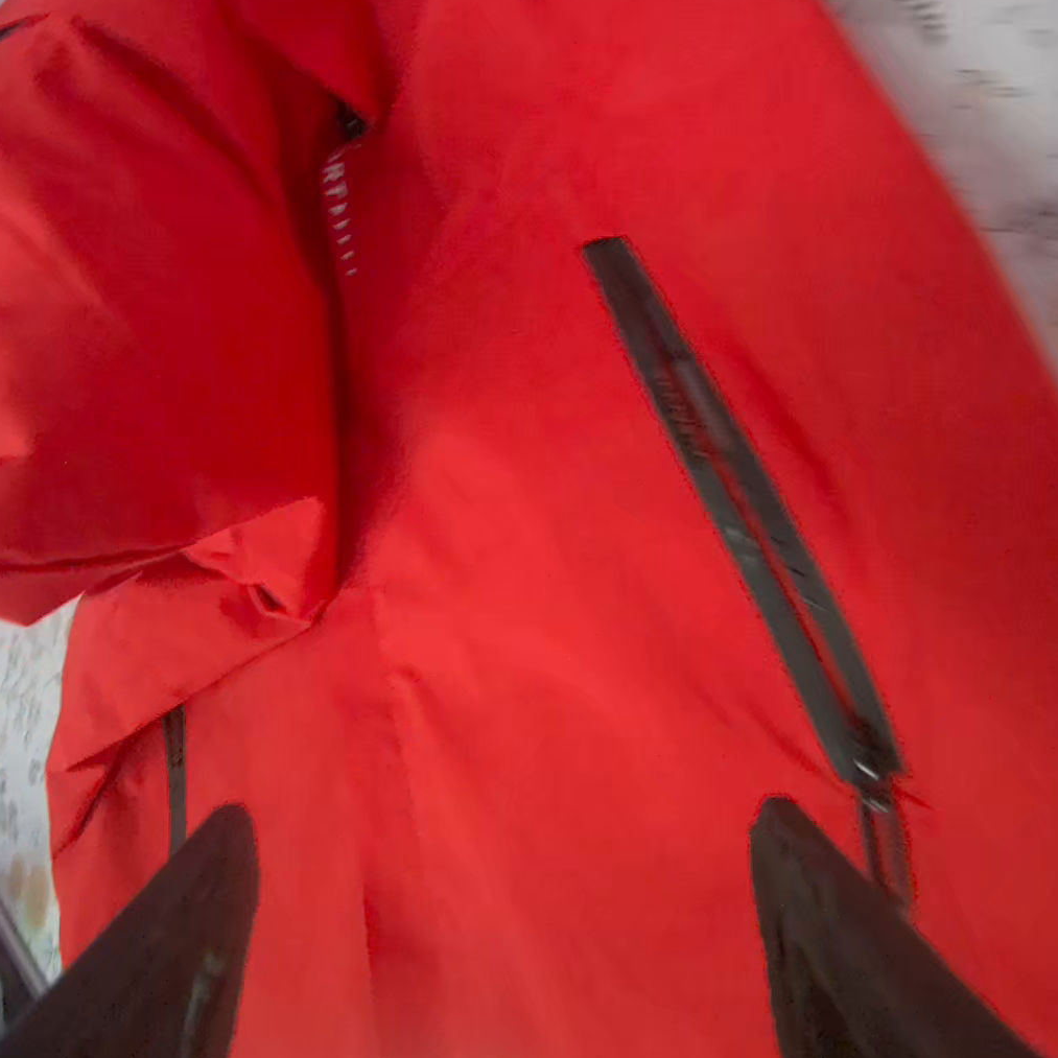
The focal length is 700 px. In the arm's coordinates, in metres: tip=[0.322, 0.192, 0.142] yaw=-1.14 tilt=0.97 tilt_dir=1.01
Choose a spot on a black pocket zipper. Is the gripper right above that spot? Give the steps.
Black pocket zipper: at (734, 495)
Where the gripper would land: (778, 777)
Gap right in the picture ≈ -0.001 m
Gap up in the picture ≈ 0.068 m
Picture right, in the arm's axes = (cos(yaw), sin(yaw)) = (cos(-1.14), sin(-1.14)) = (0.418, -0.909)
Picture up, in the arm's axes = (-sin(yaw), cos(yaw)) = (0.909, 0.418)
Move = gap right * picture right + gap up * picture up = -0.001 * (0.418, -0.909) + 0.068 * (0.909, 0.418) = (0.061, 0.029) m
Target = tip + move = (0.322, 0.192) + (0.061, 0.029) = (0.383, 0.221) m
Length of the move = sqrt(0.061^2 + 0.029^2) = 0.068 m
Lined up (within 0.02 m)? 0.068 >= 0.02, so no
